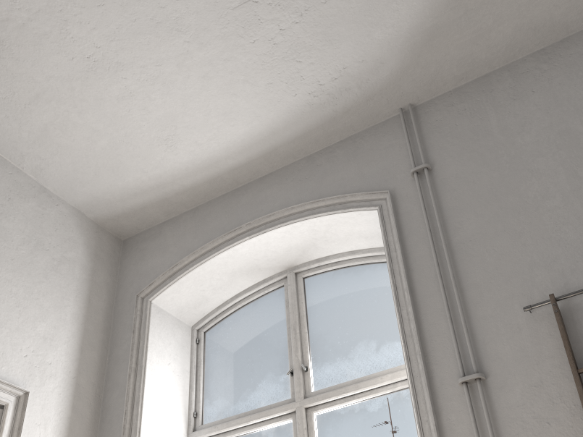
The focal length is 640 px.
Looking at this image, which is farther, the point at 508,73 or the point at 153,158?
the point at 153,158

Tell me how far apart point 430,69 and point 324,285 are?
5.26 feet

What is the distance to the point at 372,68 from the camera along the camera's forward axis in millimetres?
3969

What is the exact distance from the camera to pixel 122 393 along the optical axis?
4.25 meters

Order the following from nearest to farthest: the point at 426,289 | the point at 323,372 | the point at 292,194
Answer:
the point at 426,289
the point at 323,372
the point at 292,194

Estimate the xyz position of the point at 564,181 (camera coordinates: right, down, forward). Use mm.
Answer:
(1432, -191, 3352)

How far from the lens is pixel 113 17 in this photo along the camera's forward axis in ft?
11.8

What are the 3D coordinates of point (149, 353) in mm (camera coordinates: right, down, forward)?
(-964, 918, 4348)

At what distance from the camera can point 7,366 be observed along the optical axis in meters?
3.76

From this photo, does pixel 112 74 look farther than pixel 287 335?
No

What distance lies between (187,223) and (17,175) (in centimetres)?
121

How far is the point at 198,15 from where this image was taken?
11.9 ft

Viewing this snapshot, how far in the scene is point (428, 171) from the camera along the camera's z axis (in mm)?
3870

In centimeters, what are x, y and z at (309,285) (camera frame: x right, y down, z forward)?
(13, 48, 457)

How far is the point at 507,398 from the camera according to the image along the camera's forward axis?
9.56 feet

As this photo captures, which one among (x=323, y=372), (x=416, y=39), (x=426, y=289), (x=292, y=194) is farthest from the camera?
(x=292, y=194)

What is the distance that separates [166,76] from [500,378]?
8.38 feet

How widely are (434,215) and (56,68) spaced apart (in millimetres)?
2370

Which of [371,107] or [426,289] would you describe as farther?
[371,107]

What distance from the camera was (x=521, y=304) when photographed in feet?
10.2

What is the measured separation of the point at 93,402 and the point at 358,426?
1769 millimetres

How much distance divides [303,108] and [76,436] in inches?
99.8

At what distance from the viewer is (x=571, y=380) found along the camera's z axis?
281 centimetres
